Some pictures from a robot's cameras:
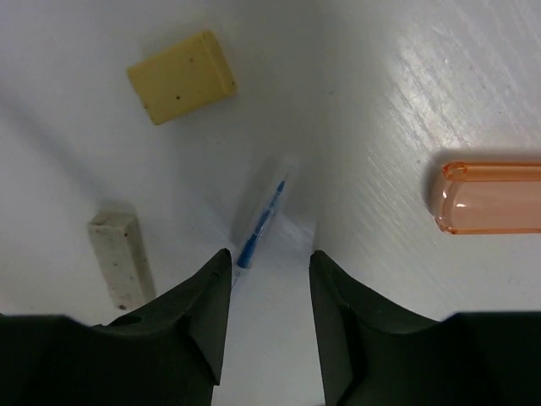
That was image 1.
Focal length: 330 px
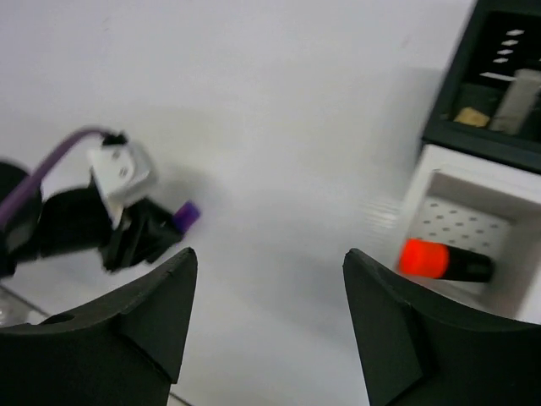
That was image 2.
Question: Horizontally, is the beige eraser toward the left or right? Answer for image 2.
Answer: right

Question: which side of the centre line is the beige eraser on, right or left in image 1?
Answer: left

